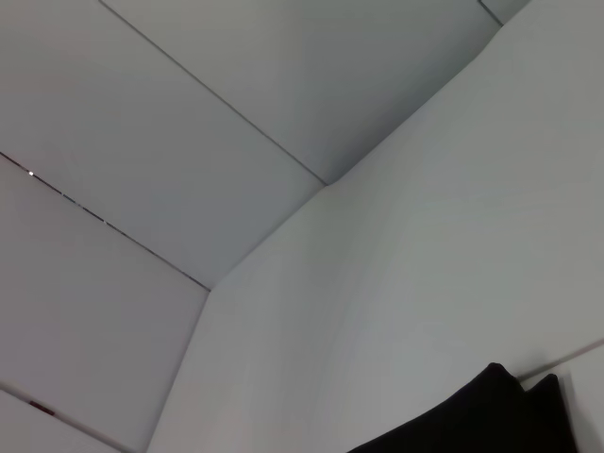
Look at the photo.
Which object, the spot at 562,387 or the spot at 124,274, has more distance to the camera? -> The spot at 124,274
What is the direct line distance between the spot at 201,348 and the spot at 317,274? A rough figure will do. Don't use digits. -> Thirty-four centimetres
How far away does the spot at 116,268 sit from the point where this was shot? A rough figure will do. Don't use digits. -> One hundred nine centimetres
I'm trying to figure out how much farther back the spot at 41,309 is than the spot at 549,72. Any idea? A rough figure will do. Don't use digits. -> Thirty-two centimetres
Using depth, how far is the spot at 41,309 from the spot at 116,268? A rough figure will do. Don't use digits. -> Sixteen centimetres
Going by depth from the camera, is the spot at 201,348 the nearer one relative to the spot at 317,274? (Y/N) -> N
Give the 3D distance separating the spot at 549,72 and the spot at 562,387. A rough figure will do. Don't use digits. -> Forty centimetres
